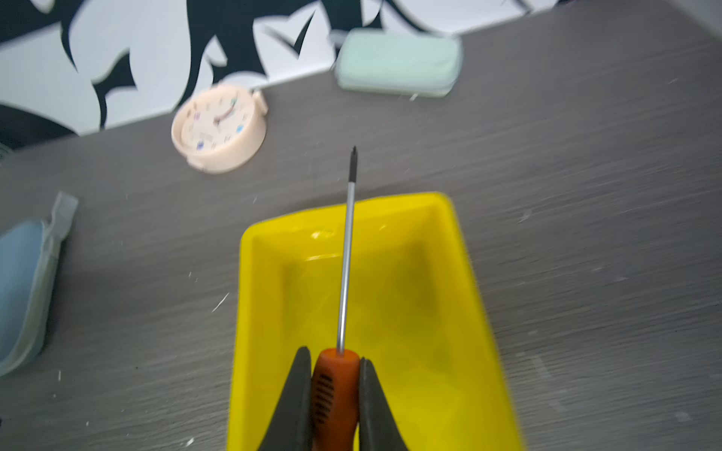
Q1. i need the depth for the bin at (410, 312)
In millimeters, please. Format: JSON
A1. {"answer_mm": 237}

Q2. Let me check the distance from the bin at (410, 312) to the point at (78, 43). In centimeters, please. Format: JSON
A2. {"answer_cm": 57.2}

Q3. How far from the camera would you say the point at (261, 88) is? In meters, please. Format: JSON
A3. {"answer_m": 0.415}

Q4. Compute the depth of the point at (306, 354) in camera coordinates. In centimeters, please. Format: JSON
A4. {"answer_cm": 7.8}

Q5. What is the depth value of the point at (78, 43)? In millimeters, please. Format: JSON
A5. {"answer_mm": 368}

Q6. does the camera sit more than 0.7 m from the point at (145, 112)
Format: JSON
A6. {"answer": false}

